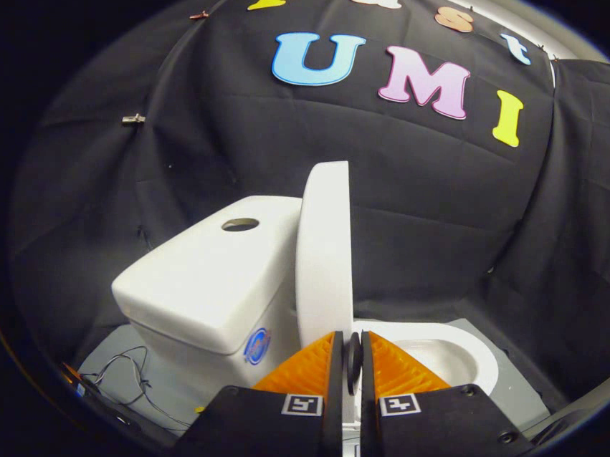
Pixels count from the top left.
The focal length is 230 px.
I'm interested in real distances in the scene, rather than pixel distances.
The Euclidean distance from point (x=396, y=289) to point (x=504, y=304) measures 61.4 cm.
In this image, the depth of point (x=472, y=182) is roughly 72.6 cm.
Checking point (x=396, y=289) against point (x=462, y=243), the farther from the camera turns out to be point (x=396, y=289).
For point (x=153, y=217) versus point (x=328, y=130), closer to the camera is point (x=328, y=130).
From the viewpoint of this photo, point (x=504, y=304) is 80.0 cm away.
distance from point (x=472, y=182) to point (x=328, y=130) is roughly 58.9 cm
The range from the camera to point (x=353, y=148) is 73.5 cm.
